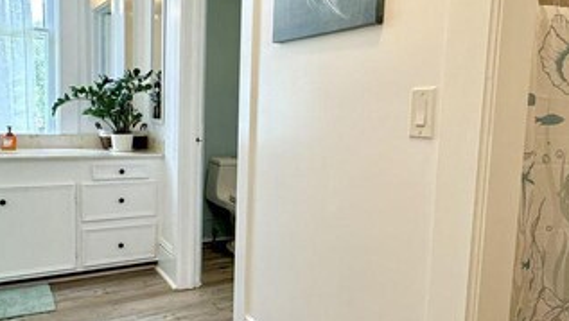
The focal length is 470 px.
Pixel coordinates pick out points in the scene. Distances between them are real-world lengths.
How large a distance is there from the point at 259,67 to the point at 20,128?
2085mm

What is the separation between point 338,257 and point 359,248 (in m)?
0.12

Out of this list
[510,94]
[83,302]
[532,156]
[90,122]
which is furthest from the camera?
[90,122]

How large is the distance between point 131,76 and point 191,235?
116 centimetres

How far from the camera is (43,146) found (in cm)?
328

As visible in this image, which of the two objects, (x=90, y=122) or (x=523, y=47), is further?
(x=90, y=122)

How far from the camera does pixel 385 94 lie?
4.30ft

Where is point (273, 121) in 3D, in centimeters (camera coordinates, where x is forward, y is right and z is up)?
(187, -4, 16)

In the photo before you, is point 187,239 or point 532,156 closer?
point 532,156

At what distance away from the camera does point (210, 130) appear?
380 cm

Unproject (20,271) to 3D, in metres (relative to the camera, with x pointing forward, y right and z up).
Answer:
(2.88, -1.55, -0.66)

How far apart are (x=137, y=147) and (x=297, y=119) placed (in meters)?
1.95

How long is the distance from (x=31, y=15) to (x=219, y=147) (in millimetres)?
1565

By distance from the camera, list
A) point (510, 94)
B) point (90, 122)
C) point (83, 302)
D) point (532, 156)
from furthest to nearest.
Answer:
point (90, 122)
point (83, 302)
point (532, 156)
point (510, 94)

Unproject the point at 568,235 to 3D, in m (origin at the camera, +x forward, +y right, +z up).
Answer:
(1.55, 0.96, -0.25)

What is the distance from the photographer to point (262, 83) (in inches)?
76.5

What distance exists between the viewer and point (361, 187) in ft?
4.61

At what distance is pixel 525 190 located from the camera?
1.44 m

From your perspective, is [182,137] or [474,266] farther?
[182,137]

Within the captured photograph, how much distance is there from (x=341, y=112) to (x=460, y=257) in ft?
2.00

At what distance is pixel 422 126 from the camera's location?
3.85ft

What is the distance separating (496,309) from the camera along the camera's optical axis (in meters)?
1.07

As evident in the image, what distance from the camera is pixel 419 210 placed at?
47.2 inches
